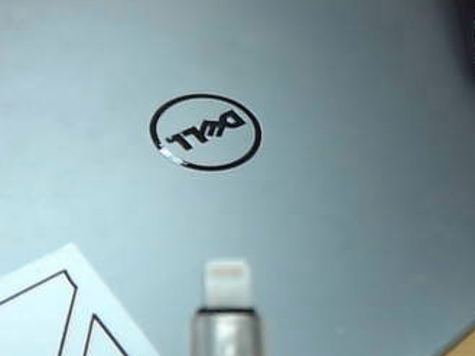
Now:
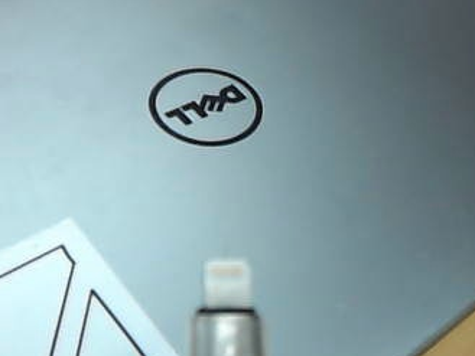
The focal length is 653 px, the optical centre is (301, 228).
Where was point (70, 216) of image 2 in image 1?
[72, 241]
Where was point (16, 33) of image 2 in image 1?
[20, 61]
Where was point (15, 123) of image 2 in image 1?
[18, 149]
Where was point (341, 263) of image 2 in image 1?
[339, 285]
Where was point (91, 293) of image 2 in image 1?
[93, 317]
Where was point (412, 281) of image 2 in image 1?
[409, 303]
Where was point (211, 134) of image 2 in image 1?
[211, 159]
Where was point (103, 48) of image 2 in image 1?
[105, 74]
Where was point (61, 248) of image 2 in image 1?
[63, 273]
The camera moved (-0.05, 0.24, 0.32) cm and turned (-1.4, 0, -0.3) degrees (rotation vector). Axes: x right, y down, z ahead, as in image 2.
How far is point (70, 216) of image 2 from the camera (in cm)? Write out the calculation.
In image 1: (72, 241)
Lens distortion: small
With the camera's turn undone = (72, 241) rotated by (1.4, 0, 0.3) degrees = (72, 224)
Shift in y = 224 - 216 = 8 px, too small to triangulate
Depth ~ 19.8 cm
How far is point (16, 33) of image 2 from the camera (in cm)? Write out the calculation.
In image 1: (20, 61)
Lens distortion: small
With the camera's turn undone = (20, 61) rotated by (1.4, 0, 0.3) degrees = (19, 42)
Shift in y = 42 - 33 = 9 px, too small to triangulate
Depth ~ 24.2 cm
